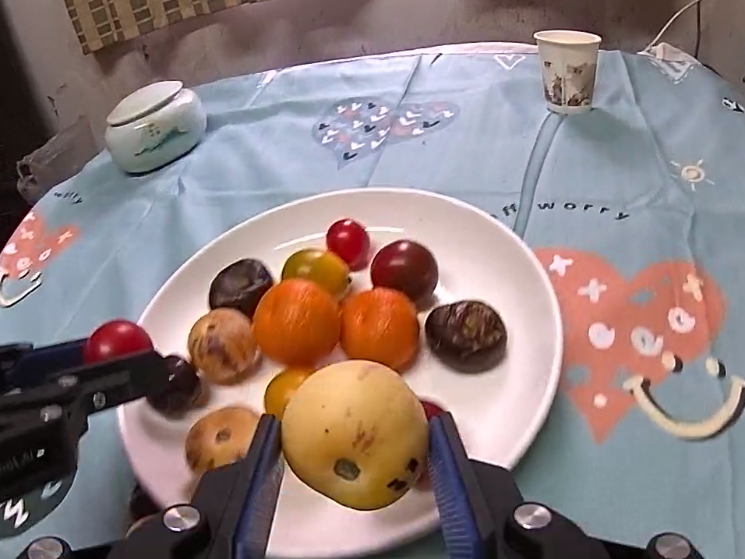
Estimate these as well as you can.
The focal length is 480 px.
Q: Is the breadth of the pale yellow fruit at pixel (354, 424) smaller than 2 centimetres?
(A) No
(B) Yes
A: A
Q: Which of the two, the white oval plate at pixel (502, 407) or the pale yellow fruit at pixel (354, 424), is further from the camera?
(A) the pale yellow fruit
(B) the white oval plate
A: B
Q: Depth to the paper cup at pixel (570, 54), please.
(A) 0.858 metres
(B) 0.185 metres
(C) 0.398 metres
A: C
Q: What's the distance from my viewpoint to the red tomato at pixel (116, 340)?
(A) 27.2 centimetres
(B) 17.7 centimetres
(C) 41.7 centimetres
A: B
